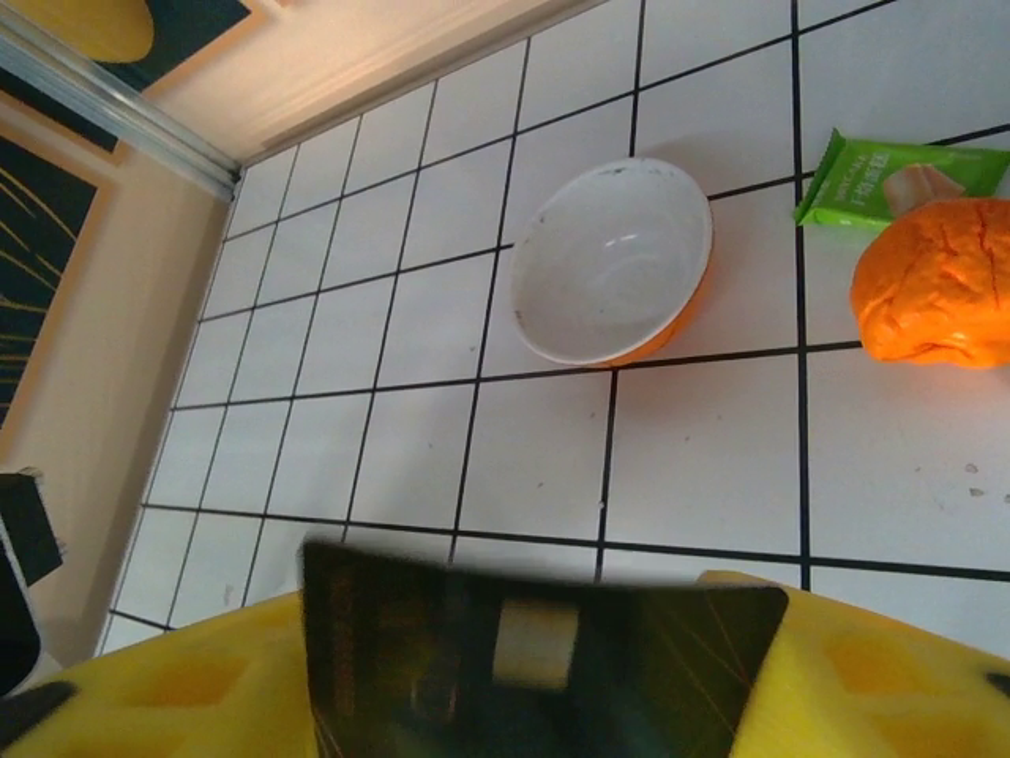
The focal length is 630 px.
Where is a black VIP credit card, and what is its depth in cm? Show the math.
Pixel: (436, 662)
Opposite edges: (307, 647), (748, 693)
Size in the image = √((748 − 307)² + (693 − 647)²) = 443 px
Real size ≈ 5.2 cm
Depth = focal length × real size ÷ size in the image = 630 × 5.2 ÷ 443 = 7.4 cm
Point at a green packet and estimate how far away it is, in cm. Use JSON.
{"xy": [868, 182], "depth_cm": 29.6}
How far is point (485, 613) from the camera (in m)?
0.066
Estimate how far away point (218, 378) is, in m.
0.611
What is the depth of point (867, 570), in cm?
25.8
